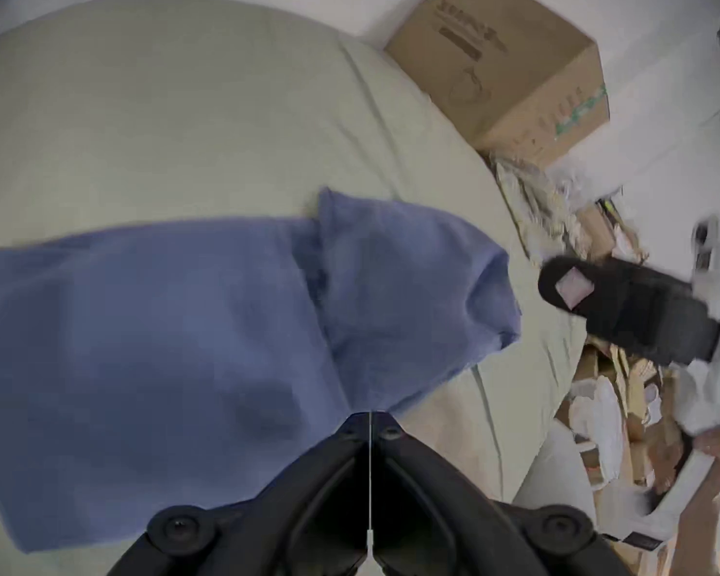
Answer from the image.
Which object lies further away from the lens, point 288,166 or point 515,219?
point 515,219

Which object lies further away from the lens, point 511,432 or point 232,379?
point 511,432

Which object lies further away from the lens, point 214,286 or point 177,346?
point 214,286

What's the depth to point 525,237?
around 511 mm

